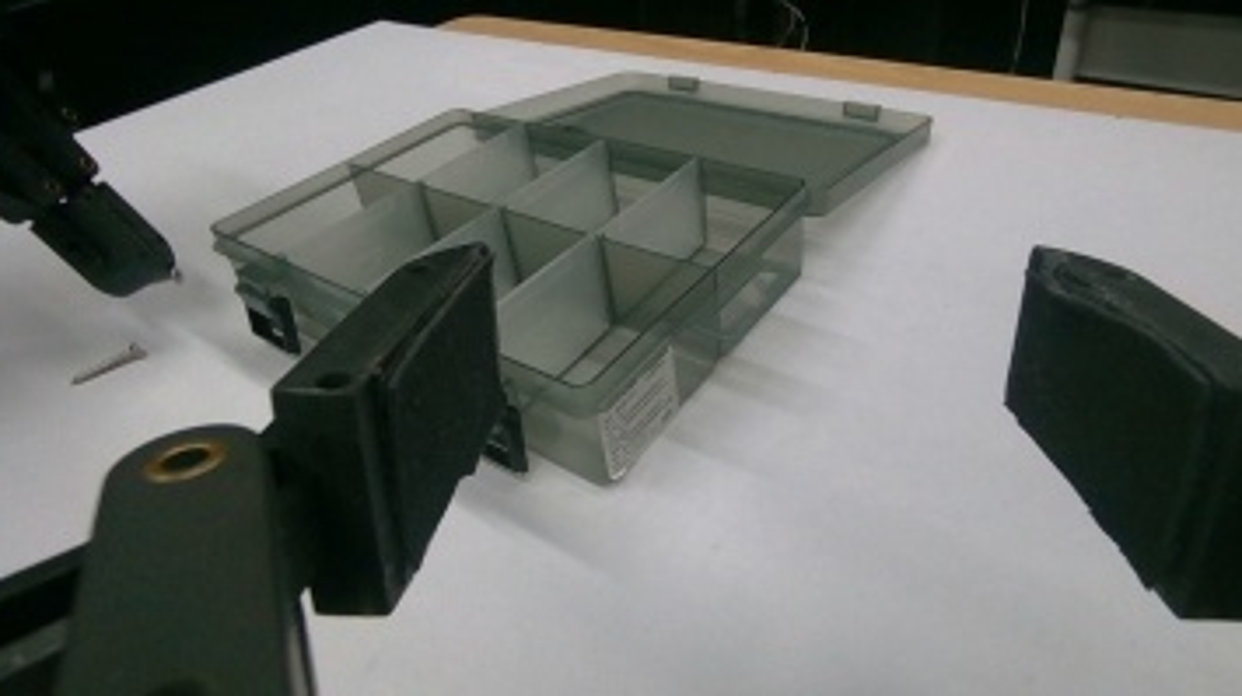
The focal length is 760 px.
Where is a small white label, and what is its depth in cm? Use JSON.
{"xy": [631, 424], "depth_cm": 22.0}
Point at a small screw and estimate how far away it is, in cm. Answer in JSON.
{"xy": [131, 354], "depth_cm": 29.6}
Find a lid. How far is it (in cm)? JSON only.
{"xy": [816, 141], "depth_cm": 39.7}
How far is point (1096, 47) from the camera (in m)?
1.54
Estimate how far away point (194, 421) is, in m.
0.26
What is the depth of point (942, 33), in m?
1.72
